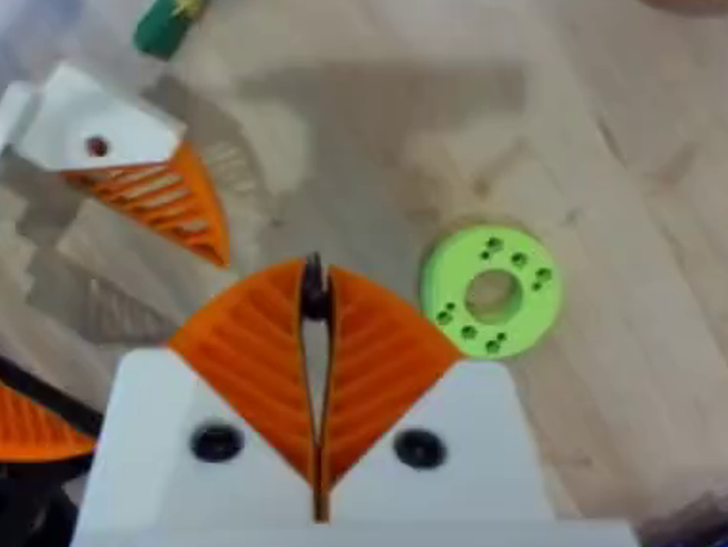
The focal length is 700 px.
- i need the depth for the lime-green disc near <492, 287>
[A] 0.80 meters
[B] 0.48 meters
- B
- Give me the depth of the spot at <356, 25>.
[A] 0.43 meters
[B] 0.91 meters
[C] 0.20 meters
[D] 0.09 meters
- A
- How much distance separates the camera from the spot at <138, 345>?
[A] 0.92 meters
[B] 0.47 meters
[C] 1.80 meters
- B
- What's the distance to the spot at <555, 167> from the camera position?
[A] 0.17 meters
[B] 0.10 meters
[C] 0.46 meters
[D] 0.28 meters
- C
- Camera distance of the spot at <572, 272>?
[A] 0.87 meters
[B] 0.27 meters
[C] 0.48 meters
- C
- Tell me the distance between the camera and the spot at <545, 8>.
[A] 0.90 meters
[B] 0.21 meters
[C] 0.43 meters
- C
